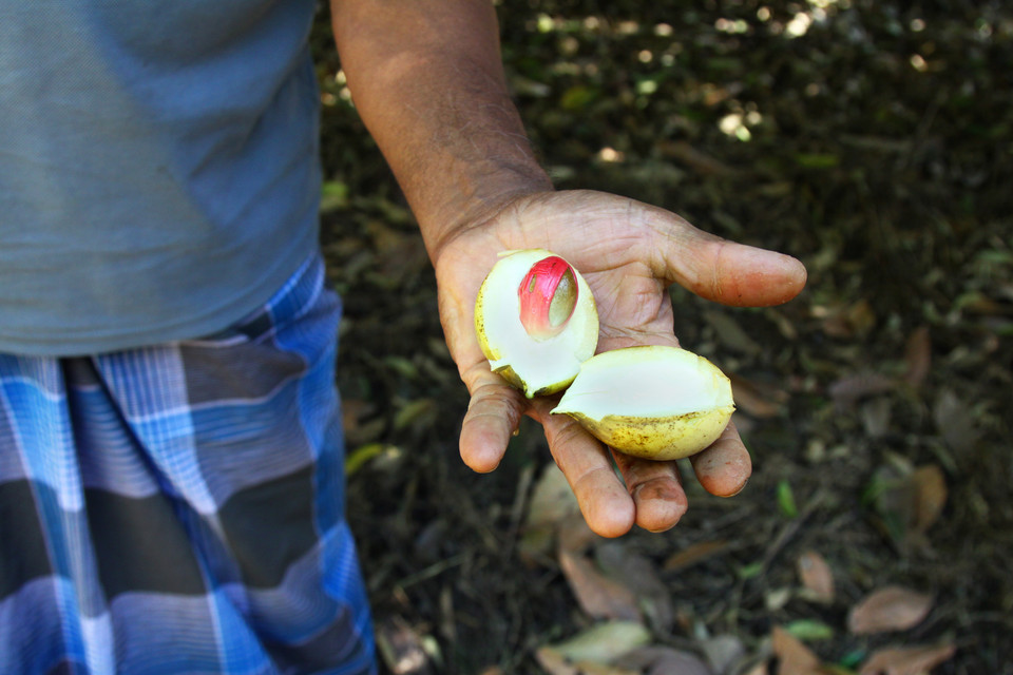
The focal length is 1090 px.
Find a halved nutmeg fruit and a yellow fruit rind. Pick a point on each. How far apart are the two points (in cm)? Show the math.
Halved nutmeg fruit: at (651, 402), depth: about 40.4 cm
Yellow fruit rind: at (658, 432), depth: about 39.1 cm
Gap in the image plane: about 1.0 cm
Depth gap = 40.4 - 39.1 = 1.3 cm
Total distance = sqrt(gap in the image plane^2 + depth gap^2) = sqrt(1.0^2 + 1.3^2) = 1.6 cm
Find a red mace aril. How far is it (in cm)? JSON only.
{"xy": [547, 297], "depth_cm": 42.3}
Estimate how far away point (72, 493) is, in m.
0.413
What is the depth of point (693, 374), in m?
0.411
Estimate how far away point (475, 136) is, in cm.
45.3
